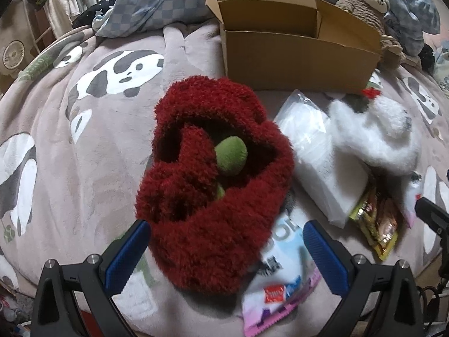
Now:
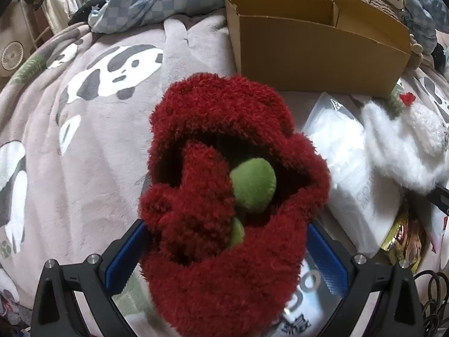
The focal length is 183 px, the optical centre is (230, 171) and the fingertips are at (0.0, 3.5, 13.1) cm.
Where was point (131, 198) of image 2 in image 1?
[137, 174]
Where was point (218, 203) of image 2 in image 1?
[207, 165]
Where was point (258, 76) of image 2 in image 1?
[242, 78]
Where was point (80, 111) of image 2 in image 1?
[91, 106]
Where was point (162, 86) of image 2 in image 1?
[163, 86]
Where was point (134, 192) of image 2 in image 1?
[139, 169]
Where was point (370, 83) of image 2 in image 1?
[343, 82]
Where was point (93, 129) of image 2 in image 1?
[104, 120]
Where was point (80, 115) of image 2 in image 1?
[92, 109]
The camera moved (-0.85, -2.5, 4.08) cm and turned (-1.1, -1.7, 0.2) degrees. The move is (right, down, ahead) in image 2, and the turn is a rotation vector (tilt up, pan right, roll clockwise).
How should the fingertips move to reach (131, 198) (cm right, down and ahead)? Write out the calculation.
In image 1: (137, 174)
Lens distortion: too large to triangulate
Depth: about 14.9 cm
Right of the camera: about -9.0 cm
Down from the camera: about 2.5 cm
Offset = (right, down, depth) - fingertips = (-9.0, 2.5, 14.9) - (0.0, 3.5, 13.1) = (-9.0, -1.0, 1.8) cm
Between the fingers? no
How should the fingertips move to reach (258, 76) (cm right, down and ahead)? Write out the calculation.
In image 1: (242, 78)
Lens distortion: too large to triangulate
Depth: about 16.6 cm
Right of the camera: about 2.9 cm
Down from the camera: about -9.6 cm
Offset = (right, down, depth) - fingertips = (2.9, -9.6, 16.6) - (0.0, 3.5, 13.1) = (2.9, -13.1, 3.5) cm
Between the fingers? no
